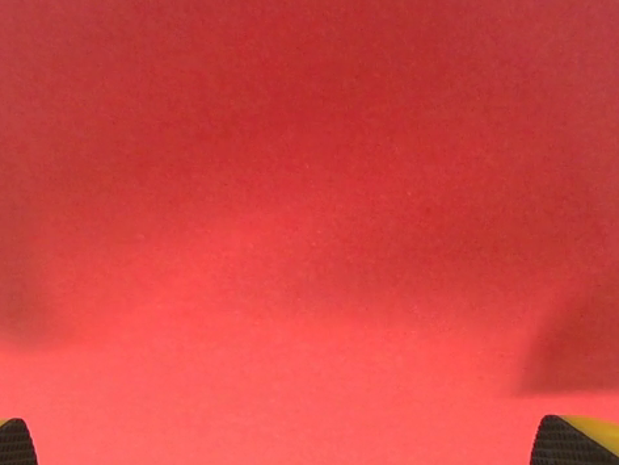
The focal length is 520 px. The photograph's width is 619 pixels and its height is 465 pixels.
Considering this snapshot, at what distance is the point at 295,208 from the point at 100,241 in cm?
3.7

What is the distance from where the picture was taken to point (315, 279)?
0.10 metres

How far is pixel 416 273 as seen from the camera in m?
0.10

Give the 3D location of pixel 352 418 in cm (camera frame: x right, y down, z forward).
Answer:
(0.9, 4.0, 11.0)

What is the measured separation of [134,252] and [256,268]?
2.3 centimetres

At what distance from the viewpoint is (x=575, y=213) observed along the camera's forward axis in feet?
0.29

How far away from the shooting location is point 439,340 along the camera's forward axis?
0.331 ft

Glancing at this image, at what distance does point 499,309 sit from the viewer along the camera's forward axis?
98 millimetres

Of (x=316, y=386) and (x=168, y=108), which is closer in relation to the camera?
(x=168, y=108)

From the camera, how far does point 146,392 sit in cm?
10.9

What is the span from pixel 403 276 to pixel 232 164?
0.04m

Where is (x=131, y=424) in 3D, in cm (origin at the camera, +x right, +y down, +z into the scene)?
(-4.0, 4.4, 11.3)

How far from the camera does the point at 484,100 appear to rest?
82 millimetres

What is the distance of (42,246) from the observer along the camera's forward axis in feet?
0.31

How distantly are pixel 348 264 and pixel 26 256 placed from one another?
0.202ft

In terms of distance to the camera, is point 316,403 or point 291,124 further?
point 316,403

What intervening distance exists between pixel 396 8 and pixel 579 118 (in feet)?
0.11

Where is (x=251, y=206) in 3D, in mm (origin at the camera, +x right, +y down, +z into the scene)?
(-10, -4, 90)

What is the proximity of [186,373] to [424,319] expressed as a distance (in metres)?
0.05

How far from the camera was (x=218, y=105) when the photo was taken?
0.08 metres
